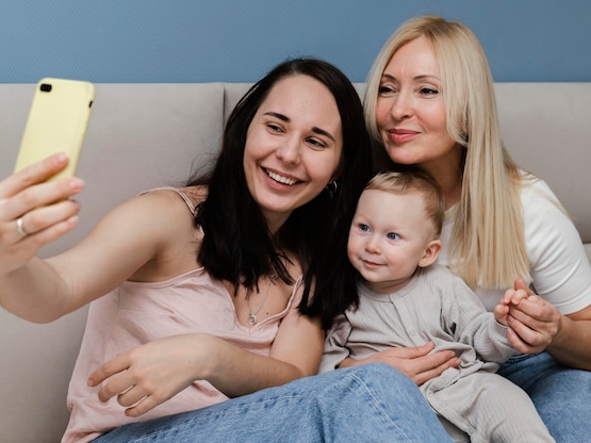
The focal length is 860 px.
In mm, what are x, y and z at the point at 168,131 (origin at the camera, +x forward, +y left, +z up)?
(1645, 243, 173)

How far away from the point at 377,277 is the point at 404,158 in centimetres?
22

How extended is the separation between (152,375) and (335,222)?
56 cm

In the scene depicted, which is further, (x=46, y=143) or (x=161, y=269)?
(x=161, y=269)

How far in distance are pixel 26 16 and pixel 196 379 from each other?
0.85m

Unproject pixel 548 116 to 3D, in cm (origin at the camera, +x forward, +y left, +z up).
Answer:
(204, -60, 25)

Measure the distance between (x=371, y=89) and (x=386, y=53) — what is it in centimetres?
7

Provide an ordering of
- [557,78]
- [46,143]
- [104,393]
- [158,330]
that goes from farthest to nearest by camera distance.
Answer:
[557,78], [158,330], [104,393], [46,143]

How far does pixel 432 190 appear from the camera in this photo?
156cm

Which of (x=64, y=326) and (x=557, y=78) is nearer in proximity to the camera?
(x=64, y=326)

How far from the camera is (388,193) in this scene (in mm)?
1525

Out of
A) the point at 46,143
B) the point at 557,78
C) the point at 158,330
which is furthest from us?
the point at 557,78

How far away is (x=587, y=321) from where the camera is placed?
163 centimetres

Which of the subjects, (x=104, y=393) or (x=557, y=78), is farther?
(x=557, y=78)

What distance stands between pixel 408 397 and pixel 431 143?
1.75 feet

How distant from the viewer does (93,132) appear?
1.57 metres

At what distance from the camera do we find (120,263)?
1.20 metres

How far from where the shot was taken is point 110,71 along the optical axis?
1760 mm

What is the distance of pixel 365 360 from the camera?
1.53 m

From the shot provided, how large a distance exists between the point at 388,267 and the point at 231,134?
365mm

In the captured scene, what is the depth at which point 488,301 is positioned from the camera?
1.62m

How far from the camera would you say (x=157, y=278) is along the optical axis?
1.37 metres

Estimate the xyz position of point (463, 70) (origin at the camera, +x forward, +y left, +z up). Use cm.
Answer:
(155, -30, 27)
